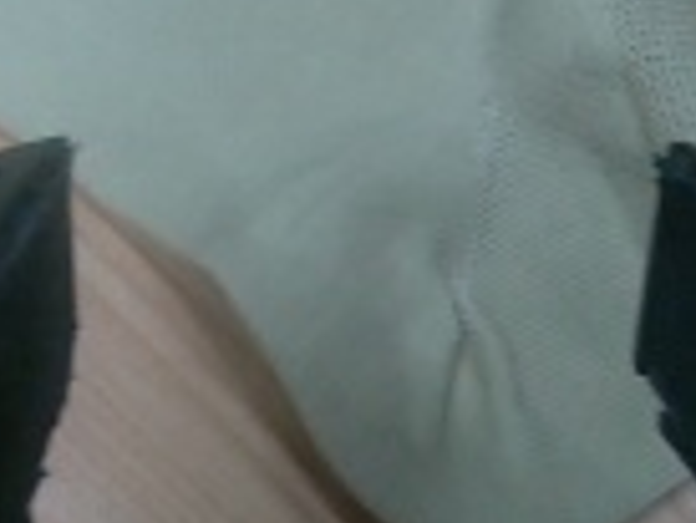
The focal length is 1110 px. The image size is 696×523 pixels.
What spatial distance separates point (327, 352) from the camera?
0.14 meters

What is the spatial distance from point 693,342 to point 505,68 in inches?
2.74

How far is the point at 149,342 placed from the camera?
145mm

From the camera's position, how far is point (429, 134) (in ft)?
0.50

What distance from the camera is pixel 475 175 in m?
0.15

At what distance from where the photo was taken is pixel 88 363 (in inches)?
5.67

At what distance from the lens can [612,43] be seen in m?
0.15

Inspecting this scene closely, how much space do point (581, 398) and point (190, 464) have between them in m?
0.05

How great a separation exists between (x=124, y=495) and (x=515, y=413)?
0.05 meters

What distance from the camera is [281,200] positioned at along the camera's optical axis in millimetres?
150

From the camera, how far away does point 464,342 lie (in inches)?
5.69

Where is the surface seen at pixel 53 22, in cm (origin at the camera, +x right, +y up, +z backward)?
(-4.4, 3.5, -15.8)

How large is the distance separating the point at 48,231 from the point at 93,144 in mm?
67

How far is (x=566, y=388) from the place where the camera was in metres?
0.14

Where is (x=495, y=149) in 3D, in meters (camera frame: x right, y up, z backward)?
(0.020, 0.015, -0.152)

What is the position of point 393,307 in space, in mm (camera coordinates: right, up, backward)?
(6, -6, -146)
